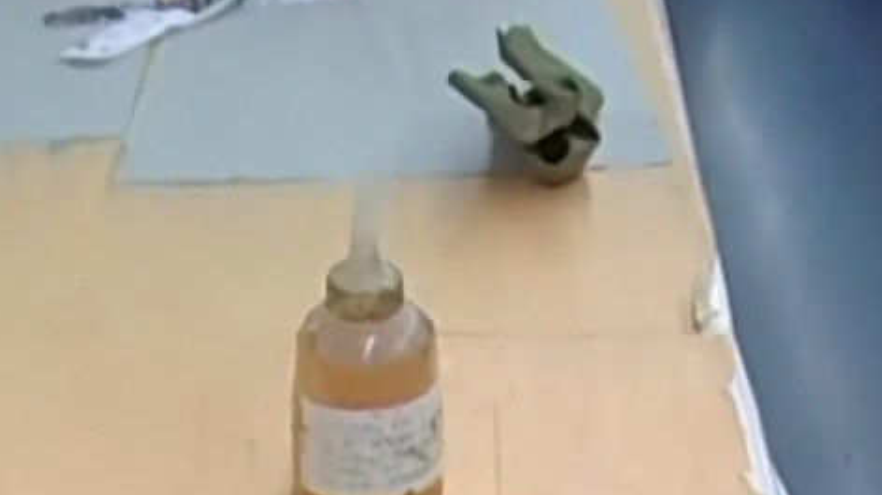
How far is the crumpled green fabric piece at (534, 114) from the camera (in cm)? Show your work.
Edge pixels: (496, 32), (599, 144)
True size ~ 9.8 cm
Size in pixels = sqrt((599 - 496)**2 + (144 - 32)**2) = 152 px
Focal length ~ 1360 px
Depth = focal length * true size / size in pixels = 1360 * 9.8 / 152 = 87.7 cm
